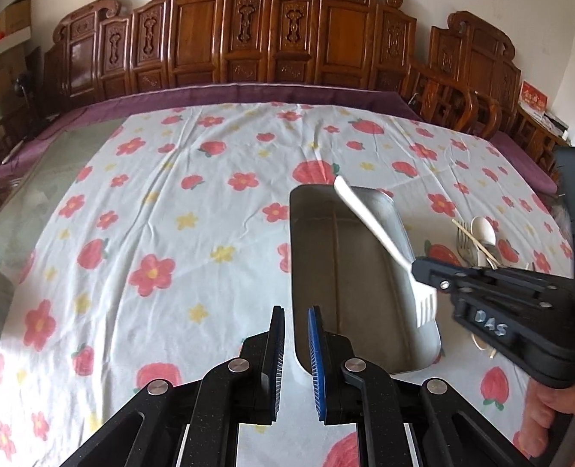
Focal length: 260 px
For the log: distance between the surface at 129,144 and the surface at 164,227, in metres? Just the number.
0.296

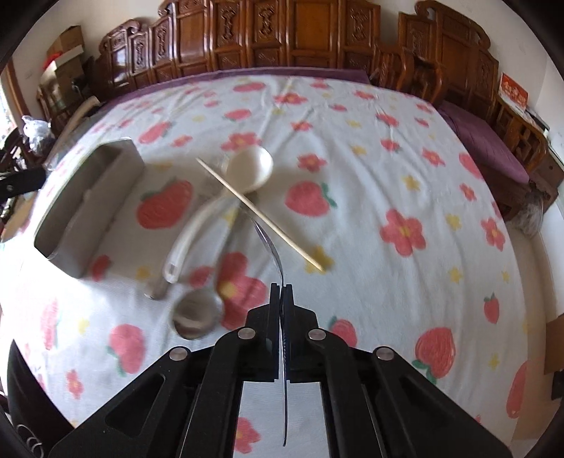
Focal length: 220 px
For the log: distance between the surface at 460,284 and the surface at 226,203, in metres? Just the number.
0.267

